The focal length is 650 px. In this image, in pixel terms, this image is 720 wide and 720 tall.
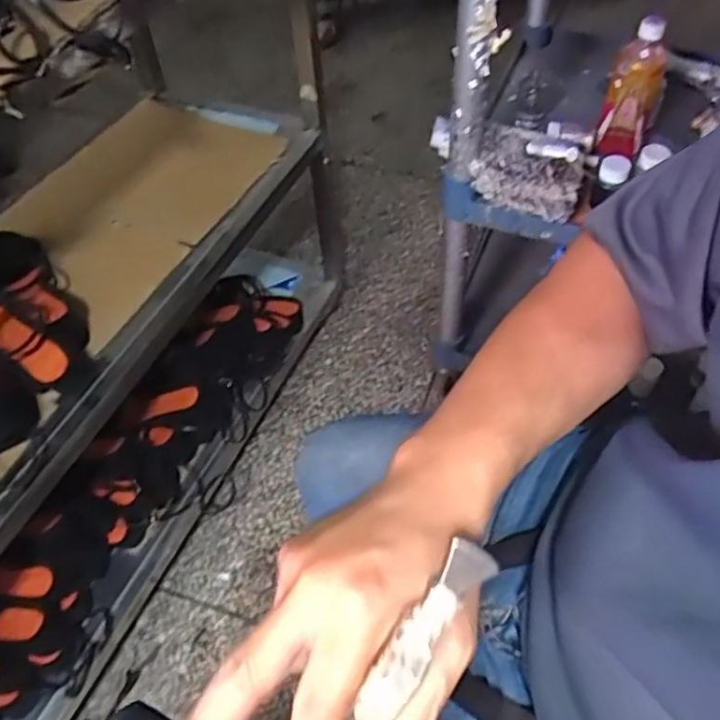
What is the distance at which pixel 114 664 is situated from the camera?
3.390ft

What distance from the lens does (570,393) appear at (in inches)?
15.09

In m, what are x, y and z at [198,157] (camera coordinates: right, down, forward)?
(-0.242, -0.303, 0.988)

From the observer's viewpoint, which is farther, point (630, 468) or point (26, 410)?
point (26, 410)

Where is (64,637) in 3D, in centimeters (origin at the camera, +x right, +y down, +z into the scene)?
(-40.7, 38.3, 91.0)

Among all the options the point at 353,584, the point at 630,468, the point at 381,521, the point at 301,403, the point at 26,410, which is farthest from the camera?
the point at 301,403

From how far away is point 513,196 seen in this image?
2.748 feet

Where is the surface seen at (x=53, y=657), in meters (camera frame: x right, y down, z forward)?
(-0.402, 0.392, 0.867)

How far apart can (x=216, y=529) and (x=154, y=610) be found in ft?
0.528

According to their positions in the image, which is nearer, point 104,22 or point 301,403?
point 104,22

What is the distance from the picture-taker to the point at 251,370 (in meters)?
1.126

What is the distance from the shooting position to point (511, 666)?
464 millimetres

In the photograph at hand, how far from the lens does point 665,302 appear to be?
14.73 inches

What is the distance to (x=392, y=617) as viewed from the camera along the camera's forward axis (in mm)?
274

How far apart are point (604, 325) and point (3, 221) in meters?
0.862

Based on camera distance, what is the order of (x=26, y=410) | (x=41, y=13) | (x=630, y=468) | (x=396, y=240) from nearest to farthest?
(x=630, y=468), (x=41, y=13), (x=26, y=410), (x=396, y=240)

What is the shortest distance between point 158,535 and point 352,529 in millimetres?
786

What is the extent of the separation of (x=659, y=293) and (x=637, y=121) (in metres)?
0.626

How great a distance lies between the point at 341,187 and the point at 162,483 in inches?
36.56

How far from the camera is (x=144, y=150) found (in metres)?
1.059

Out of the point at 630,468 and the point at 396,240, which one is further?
the point at 396,240

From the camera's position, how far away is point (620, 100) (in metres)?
0.867

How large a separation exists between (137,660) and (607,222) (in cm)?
98.6
